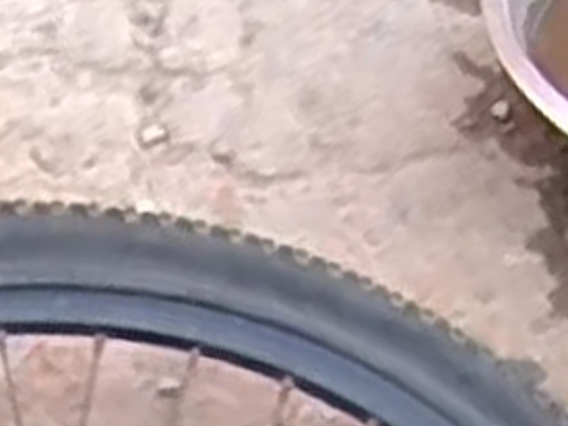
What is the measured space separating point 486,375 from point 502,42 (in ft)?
0.910

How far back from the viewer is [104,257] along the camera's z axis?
791 mm

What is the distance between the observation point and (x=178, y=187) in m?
1.067

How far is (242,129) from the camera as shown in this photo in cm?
110.6

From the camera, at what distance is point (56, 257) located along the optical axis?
0.787 meters

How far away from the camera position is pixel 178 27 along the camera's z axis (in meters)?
1.200

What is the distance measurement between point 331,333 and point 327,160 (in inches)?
11.98

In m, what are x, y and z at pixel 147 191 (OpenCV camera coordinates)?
(-0.087, -0.014, 1.069)

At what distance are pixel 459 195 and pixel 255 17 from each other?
0.225 m

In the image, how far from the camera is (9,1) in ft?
4.033

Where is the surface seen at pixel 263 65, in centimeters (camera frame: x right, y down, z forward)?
(-1.4, -10.2, 113.6)

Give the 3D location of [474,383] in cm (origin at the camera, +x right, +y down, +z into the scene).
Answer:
(9.1, 8.2, 78.7)

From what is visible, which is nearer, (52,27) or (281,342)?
(281,342)

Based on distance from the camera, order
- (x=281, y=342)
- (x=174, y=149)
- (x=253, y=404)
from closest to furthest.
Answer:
1. (x=281, y=342)
2. (x=253, y=404)
3. (x=174, y=149)

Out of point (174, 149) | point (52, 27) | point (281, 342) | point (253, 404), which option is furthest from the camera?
point (52, 27)

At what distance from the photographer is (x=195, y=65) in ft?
3.791

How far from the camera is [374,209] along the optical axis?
3.423ft

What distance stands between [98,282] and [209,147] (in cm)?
31.6

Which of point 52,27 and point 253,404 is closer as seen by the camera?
point 253,404

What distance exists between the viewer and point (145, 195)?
1.067 m

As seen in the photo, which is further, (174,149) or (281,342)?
(174,149)

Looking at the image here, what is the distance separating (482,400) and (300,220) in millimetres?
279

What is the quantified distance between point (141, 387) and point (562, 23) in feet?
1.263
